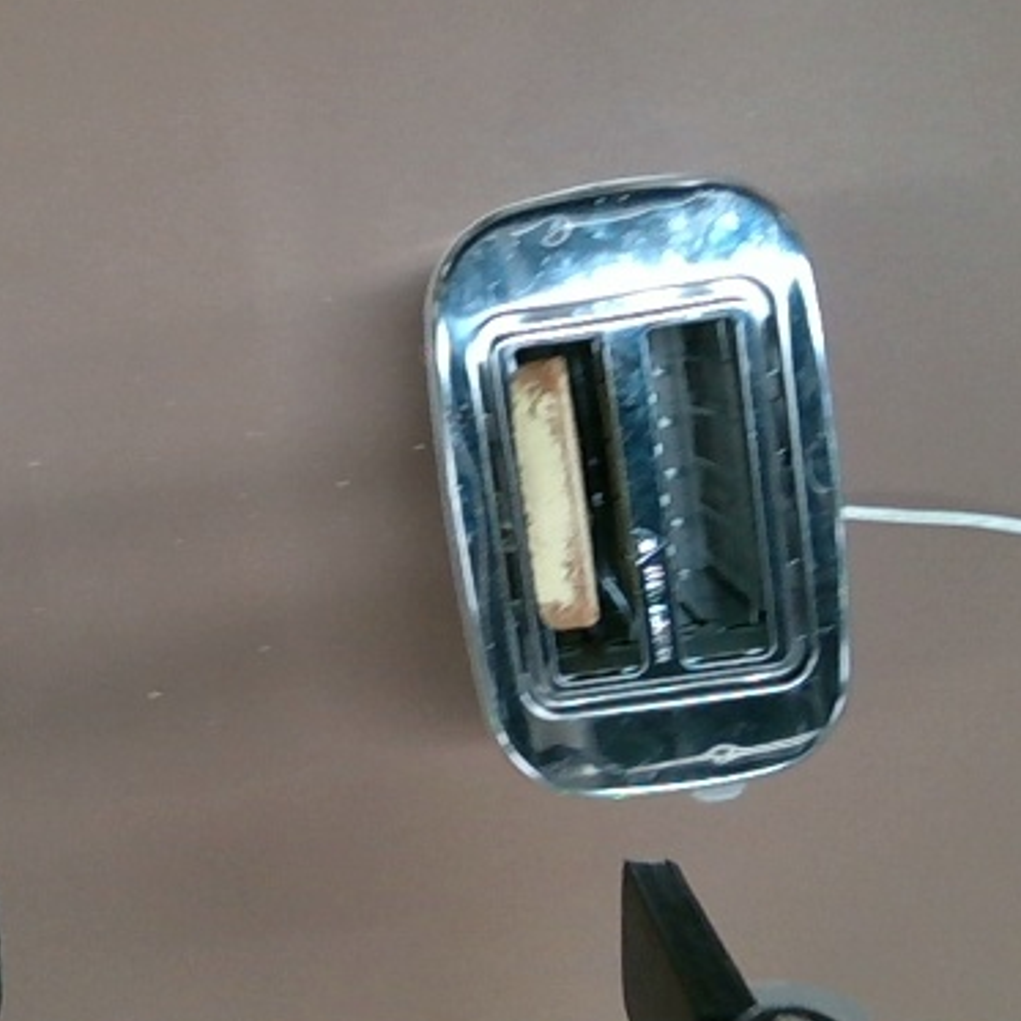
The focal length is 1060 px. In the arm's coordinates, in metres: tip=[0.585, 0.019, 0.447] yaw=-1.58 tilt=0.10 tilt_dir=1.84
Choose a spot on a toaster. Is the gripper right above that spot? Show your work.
Toaster: pixel (639, 480)
Where the gripper would land: (428, 489)
Error right in the image ≈ 0.091 m
Error up in the image ≈ 0.027 m
Image right, in the arm's axes = (cos(yaw), sin(yaw)) = (cos(-1.58), sin(-1.58)) = (-0.009, -1.000)
Image up, in the arm's axes = (-sin(yaw), cos(yaw)) = (1.000, -0.009)
Move = error right × image right + error up × image up = 0.091 × (-0.009, -1.000) + 0.027 × (1.000, -0.009) = (0.026, -0.091) m
New position = tip + move = (0.585, 0.019) + (0.026, -0.091) = (0.611, -0.072) m
Length of the move = √(0.026² + (-0.091)²) = 0.095 m
Lined up (within 0.02 m)? 0.095 ≥ 0.02, so no
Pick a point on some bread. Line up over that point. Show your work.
Bread: pixel (548, 532)
Where the gripper would land: (428, 489)
Error right in the image ≈ 0.056 m
Error up in the image ≈ 0.006 m (measured in the arm's xy plane; from this camera angle, the point appears below the landing spot)
Image right, in the arm's axes = (cos(yaw), sin(yaw)) = (cos(-1.58), sin(-1.58)) = (-0.009, -1.000)
Image up, in the arm's axes = (-sin(yaw), cos(yaw)) = (1.000, -0.009)
Move = error right × image right + error up × image up = 0.056 × (-0.009, -1.000) + 0.006 × (1.000, -0.009) = (0.005, -0.056) m
New position = tip + move = (0.585, 0.019) + (0.005, -0.056) = (0.590, -0.037) m
Length of the move = √(0.005² + (-0.056)²) = 0.056 m
Already lined up (within 0.02 m)? 0.056 ≥ 0.02, so no
